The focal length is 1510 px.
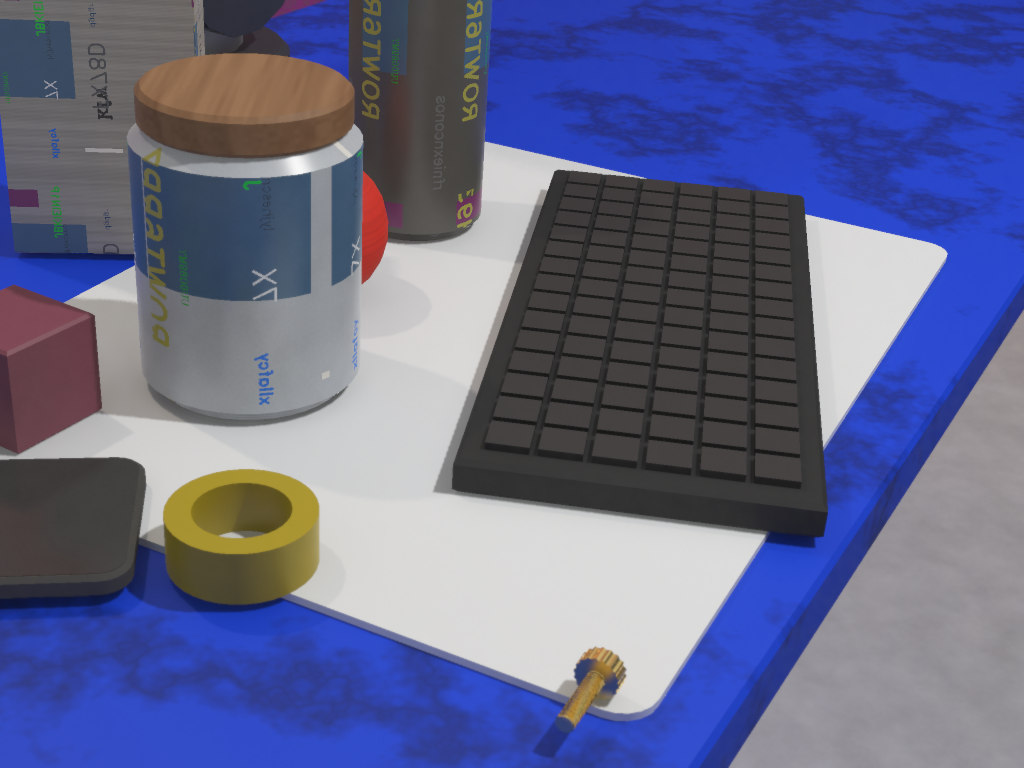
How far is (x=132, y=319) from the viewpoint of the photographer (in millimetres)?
636

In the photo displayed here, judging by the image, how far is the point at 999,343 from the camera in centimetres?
72.3

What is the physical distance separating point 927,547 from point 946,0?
0.885m

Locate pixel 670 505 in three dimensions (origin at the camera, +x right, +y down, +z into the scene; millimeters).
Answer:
(55, 42, 521)

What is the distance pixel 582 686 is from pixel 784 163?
505mm

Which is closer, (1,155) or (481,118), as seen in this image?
(481,118)

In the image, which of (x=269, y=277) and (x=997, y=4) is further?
(x=997, y=4)

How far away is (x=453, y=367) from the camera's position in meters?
0.615

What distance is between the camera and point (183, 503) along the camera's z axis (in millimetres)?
482

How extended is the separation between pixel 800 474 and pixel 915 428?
97 mm

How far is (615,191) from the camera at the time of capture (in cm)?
75.5

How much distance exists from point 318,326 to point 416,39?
0.180m

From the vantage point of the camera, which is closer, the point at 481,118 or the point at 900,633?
the point at 481,118

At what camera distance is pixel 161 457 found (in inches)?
21.31

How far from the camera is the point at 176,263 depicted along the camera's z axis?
1.759 feet

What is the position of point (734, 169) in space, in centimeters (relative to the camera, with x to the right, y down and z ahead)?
(12.6, -12.1, 85.2)

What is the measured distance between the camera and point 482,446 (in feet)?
1.752
